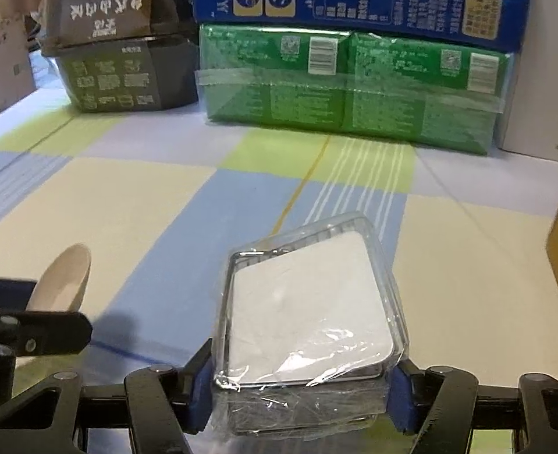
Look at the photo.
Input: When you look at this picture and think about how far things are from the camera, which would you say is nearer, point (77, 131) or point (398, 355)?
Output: point (398, 355)
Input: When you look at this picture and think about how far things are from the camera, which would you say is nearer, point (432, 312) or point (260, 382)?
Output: point (260, 382)
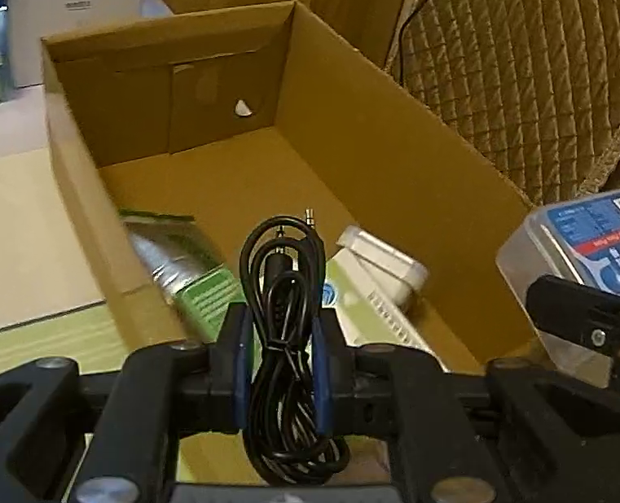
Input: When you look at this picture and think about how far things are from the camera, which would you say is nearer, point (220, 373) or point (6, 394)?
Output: point (6, 394)
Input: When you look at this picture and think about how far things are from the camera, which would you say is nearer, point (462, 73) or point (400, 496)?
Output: point (400, 496)
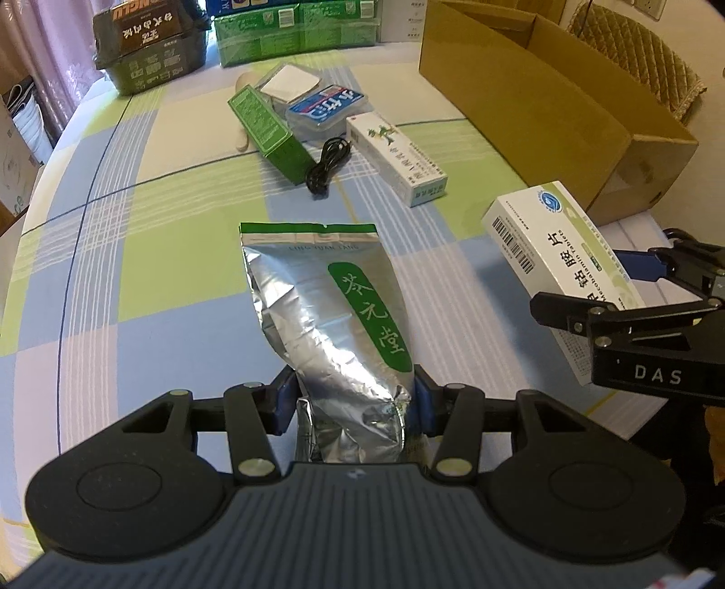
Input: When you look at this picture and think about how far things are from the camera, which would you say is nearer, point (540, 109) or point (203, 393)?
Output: point (203, 393)
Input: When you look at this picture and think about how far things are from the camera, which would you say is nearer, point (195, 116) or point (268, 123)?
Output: point (268, 123)
